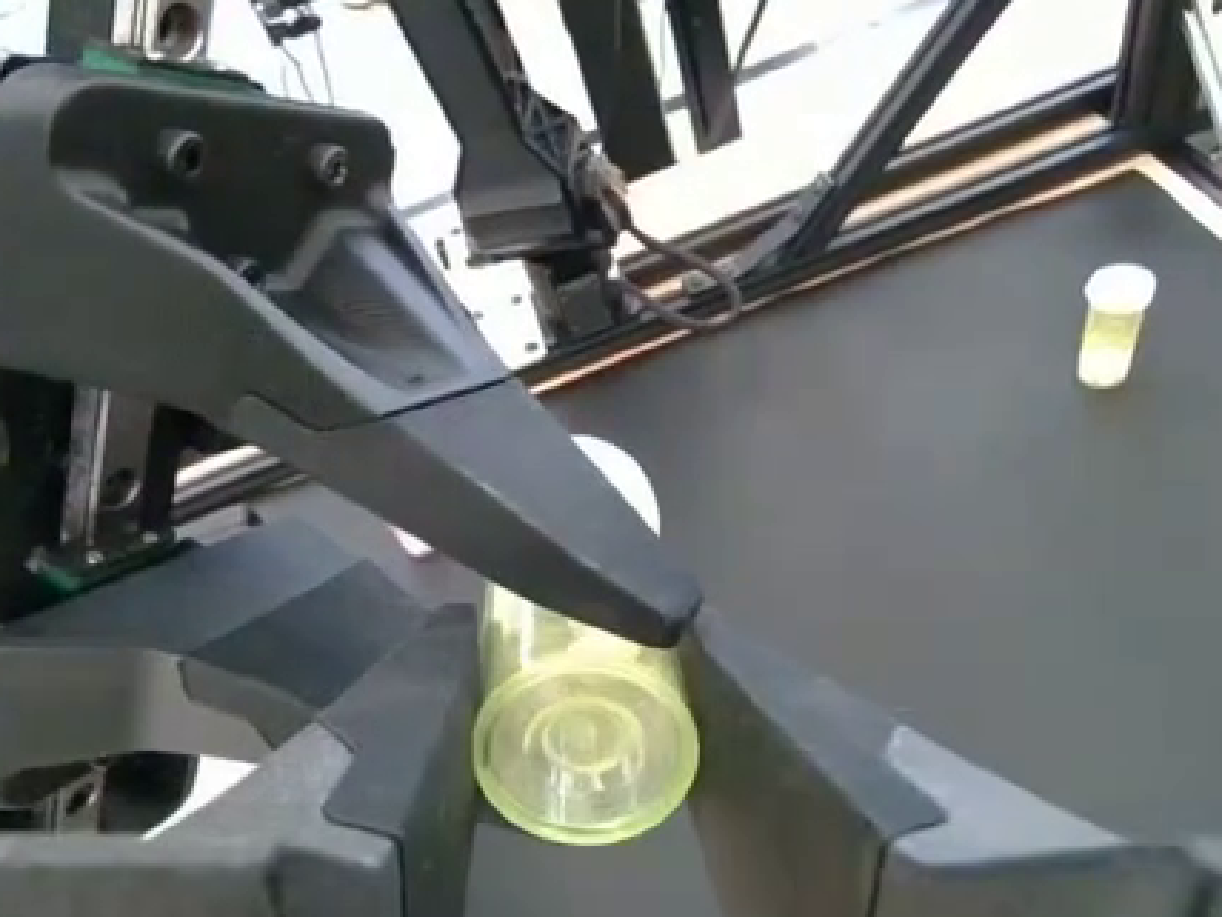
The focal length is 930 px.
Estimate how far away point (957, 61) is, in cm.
51.5
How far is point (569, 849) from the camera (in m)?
0.423
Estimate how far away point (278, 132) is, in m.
0.111
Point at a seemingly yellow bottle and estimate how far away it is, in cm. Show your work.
Location: (586, 735)
Opposite edges: (579, 844), (594, 630)
Size in pixels = sqrt((594 - 579)**2 + (844 - 630)**2) = 215 px
True size ~ 2.2 cm
Depth = focal length * true size / size in pixels = 930 * 2.2 / 215 = 9.5 cm
